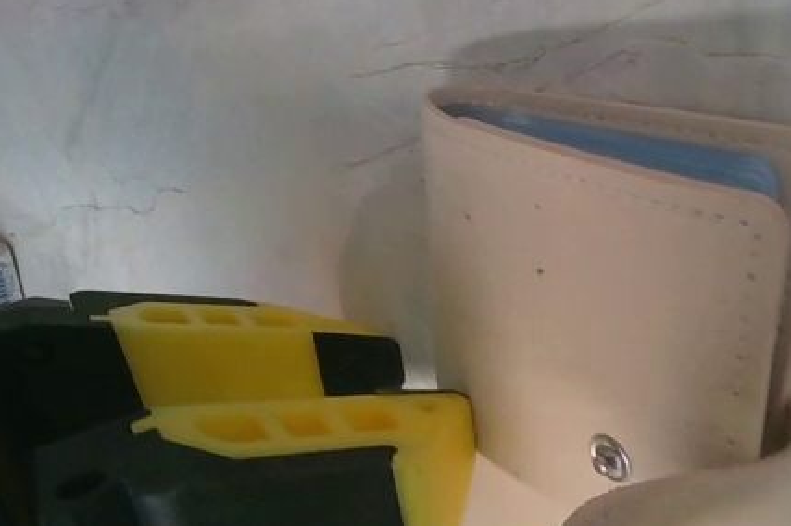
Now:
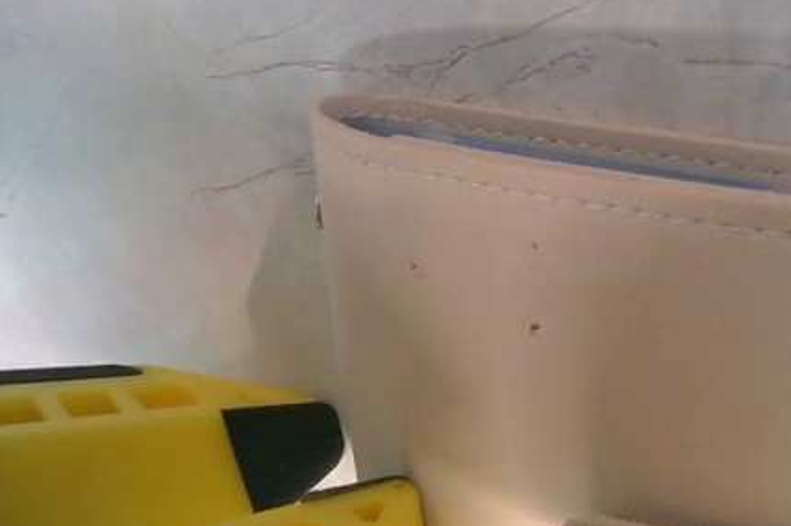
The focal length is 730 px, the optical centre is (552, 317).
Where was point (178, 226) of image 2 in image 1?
[317, 196]
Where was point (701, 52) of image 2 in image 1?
[718, 48]
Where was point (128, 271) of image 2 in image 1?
[274, 234]
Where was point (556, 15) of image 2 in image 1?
[612, 22]
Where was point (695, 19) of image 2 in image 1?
[713, 22]
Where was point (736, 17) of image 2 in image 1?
[743, 20]
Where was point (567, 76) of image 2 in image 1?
[619, 68]
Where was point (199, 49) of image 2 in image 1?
[345, 54]
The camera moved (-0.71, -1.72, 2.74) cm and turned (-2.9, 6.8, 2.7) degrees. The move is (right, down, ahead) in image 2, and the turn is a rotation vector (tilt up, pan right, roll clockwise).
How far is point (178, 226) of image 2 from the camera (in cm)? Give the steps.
Match in image 1: (317, 196)
Lens distortion: small
Without the rotation = (317, 196) rotated by (2.9, -6.8, -2.7) degrees = (207, 165)
Shift in y = 165 - 226 = -61 px
Pixels from centre = 165 - 317 = -152 px
Depth = (focal length · move down - pixels from centre · move ahead) / shift = (730 · (-1.72) - (-152) · 2.74) / (-61) = (-1255.6 - (-416.48)) / (-61) = -839.12 / (-61) = 13.8 cm
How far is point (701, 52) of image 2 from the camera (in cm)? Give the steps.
Match in image 1: (718, 48)
Lens distortion: small
Without the rotation = (718, 48) rotated by (2.9, -6.8, -2.7) degrees = (618, 5)
Shift in x = 618 - 701 = -83 px
Pixels from centre = 618 - 552 = 66 px
Depth = (focal length · move right - pixels from centre · move ahead) / shift = (730 · (-0.71) - 66 · 2.74) / (-83) = (-518.3 - 180.84) / (-83) = -699.14 / (-83) = 8.4 cm
